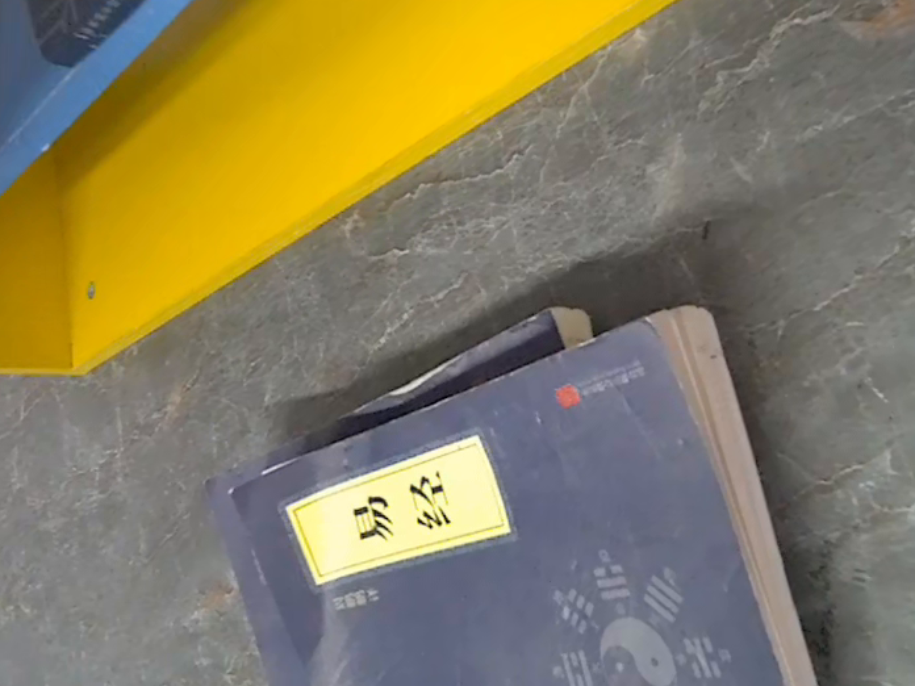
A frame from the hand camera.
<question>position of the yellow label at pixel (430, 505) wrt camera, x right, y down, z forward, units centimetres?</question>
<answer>(-1.5, 6.7, 30.5)</answer>
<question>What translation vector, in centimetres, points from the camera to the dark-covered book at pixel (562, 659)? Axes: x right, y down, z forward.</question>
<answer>(2.7, 10.6, 27.7)</answer>
